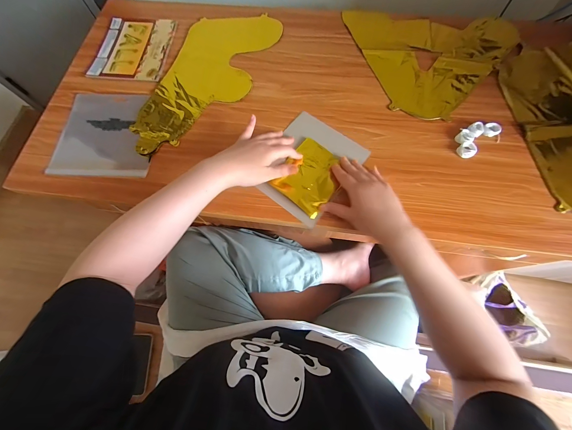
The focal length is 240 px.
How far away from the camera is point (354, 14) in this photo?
0.580m

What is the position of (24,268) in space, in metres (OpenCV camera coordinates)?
(-1.455, 0.297, 1.344)

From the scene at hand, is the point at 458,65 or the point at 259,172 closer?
the point at 259,172

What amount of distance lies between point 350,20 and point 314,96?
0.241 meters

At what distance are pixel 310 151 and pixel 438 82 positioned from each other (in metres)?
0.321

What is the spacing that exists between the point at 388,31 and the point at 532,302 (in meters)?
1.350

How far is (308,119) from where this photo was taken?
0.492m

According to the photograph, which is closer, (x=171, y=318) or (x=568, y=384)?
(x=171, y=318)

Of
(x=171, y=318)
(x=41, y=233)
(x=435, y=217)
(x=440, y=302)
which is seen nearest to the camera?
(x=440, y=302)

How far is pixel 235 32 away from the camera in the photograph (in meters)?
0.559

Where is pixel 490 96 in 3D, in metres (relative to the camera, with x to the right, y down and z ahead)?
(0.412, -0.238, 0.486)

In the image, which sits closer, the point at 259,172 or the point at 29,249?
the point at 259,172

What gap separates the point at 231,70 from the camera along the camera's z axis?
0.533 metres

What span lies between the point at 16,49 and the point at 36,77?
0.465 feet

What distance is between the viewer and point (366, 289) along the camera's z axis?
62.0 cm

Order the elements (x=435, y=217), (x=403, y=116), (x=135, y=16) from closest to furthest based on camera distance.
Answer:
(x=435, y=217)
(x=403, y=116)
(x=135, y=16)

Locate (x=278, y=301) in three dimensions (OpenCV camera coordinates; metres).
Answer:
(-0.023, 0.246, 0.684)

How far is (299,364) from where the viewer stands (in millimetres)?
293

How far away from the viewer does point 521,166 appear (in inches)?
17.08

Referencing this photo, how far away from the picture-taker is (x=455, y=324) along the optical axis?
1.085 feet

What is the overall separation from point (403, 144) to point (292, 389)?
0.437 meters

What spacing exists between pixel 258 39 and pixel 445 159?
0.483m

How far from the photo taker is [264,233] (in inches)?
26.91
